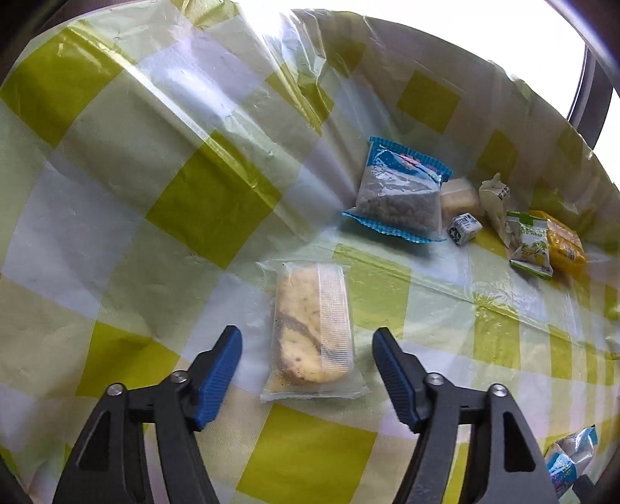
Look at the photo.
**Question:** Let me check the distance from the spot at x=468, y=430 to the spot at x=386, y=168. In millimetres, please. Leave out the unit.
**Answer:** 170

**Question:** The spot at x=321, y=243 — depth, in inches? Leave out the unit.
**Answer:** 5.6

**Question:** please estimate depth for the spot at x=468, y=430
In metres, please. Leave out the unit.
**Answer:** 0.081

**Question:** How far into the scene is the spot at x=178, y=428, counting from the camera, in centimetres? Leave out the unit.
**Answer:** 5.0

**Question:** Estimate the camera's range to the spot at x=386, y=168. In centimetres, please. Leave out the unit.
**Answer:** 14.8

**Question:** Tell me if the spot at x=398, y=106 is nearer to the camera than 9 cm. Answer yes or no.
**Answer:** No

